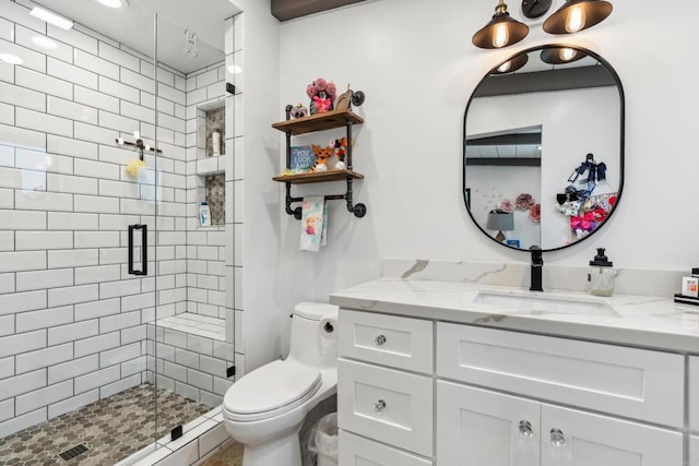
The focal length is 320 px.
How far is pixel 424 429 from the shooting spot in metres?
1.05

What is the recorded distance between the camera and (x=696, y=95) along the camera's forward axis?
1202 millimetres

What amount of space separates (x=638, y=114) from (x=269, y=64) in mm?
1903

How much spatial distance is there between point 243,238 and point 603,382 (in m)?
1.65

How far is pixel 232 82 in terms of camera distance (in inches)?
72.3

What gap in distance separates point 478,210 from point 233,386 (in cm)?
141

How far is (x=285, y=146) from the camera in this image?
2047 mm

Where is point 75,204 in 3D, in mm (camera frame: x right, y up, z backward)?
(-1555, 161, -1792)

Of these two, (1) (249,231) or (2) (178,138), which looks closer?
(1) (249,231)

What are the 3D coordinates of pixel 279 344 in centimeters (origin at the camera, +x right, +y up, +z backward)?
(-45, -72, -204)

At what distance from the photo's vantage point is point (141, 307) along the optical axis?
2018mm

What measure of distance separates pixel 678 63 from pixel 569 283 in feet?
3.09

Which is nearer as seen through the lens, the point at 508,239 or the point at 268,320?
the point at 508,239

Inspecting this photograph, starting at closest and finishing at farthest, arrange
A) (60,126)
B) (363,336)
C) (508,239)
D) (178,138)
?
(363,336)
(508,239)
(60,126)
(178,138)

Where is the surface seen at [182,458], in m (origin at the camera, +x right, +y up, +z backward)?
(-0.78, -1.06, -1.48)

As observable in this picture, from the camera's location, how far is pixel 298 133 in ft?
6.47

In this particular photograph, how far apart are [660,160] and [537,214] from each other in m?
0.46

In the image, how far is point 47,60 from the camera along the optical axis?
169 cm

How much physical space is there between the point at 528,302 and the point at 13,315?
2452 millimetres

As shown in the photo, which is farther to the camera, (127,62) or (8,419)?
(127,62)

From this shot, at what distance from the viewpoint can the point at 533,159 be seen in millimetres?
1431

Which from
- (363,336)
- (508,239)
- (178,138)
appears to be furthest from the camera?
(178,138)

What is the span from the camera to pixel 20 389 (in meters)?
1.62
